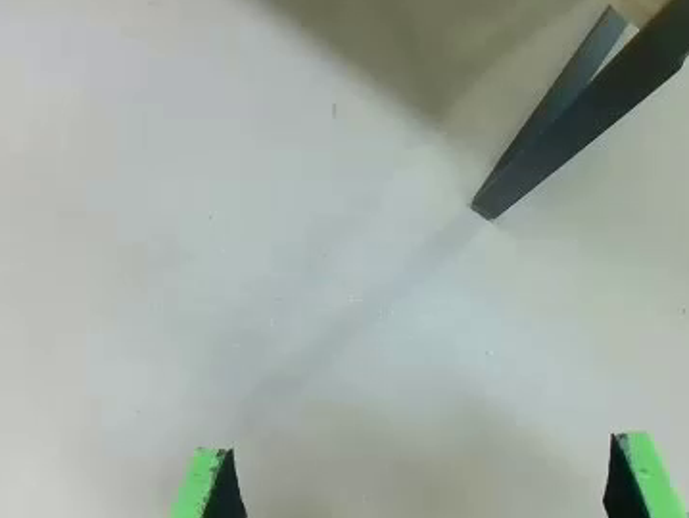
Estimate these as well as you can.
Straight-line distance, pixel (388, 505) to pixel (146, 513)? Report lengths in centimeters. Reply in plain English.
Best guess: 9cm.
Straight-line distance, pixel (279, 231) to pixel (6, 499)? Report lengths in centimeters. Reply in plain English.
Best guess: 15cm.
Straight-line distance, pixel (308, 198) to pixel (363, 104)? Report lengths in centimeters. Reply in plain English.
Best guess: 4cm.
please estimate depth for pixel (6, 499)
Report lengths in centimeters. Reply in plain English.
Its depth is about 24cm.
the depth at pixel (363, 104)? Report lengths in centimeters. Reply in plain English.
Roughly 27cm.
